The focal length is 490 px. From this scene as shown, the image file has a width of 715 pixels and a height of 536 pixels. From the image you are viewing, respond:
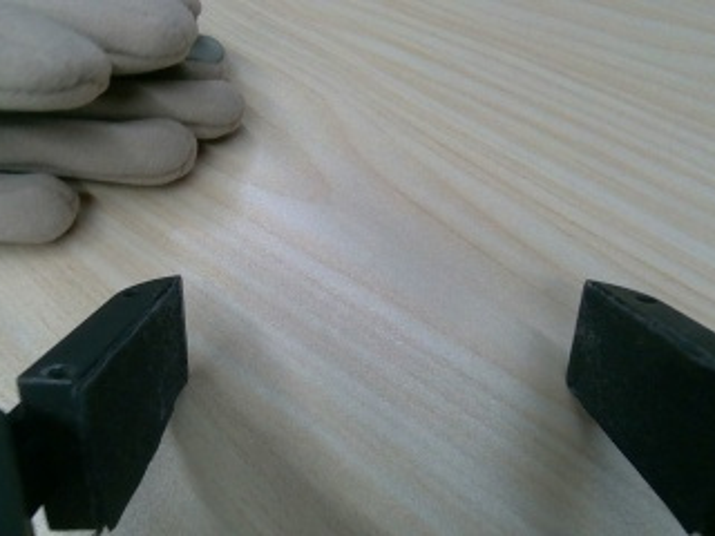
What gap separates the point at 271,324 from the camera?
0.11 m

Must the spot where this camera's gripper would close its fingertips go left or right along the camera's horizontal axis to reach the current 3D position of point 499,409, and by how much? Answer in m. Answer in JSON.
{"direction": "right", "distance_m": 0.028}

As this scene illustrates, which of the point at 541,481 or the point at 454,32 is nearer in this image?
the point at 541,481

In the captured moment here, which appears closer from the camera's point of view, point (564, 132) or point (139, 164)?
point (139, 164)

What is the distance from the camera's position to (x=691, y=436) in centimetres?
6.8

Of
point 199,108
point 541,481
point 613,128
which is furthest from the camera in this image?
point 613,128

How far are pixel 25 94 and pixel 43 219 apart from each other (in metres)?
0.03

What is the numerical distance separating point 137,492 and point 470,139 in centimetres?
12.2

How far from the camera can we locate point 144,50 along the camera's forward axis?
0.352 feet

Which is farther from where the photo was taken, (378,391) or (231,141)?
(231,141)

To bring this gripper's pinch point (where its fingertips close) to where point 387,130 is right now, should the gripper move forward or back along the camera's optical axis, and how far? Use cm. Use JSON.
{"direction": "forward", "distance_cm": 2.9}

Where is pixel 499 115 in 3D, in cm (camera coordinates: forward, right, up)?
(14.8, 4.2, 4.6)

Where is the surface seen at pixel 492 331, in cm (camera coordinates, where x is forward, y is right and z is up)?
(11.5, 3.1, -1.5)

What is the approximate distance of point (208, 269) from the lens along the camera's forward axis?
0.388 ft

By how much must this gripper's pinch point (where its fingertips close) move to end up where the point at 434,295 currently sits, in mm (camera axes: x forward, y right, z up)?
(6, 16, 0)

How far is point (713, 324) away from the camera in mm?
119

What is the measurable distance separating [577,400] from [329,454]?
5.5 centimetres

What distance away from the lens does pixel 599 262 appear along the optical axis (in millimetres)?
125

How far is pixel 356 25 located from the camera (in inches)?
6.43

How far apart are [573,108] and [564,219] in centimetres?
4.2

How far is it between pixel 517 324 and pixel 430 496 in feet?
0.14

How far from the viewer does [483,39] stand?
0.16 metres

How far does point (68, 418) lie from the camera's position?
0.182 feet

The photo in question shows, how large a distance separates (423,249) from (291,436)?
0.06m

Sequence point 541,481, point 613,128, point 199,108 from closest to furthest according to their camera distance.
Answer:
point 541,481, point 199,108, point 613,128

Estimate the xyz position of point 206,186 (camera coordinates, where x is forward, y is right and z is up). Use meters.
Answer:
(0.130, -0.041, 0.022)

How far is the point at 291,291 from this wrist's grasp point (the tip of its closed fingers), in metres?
0.02
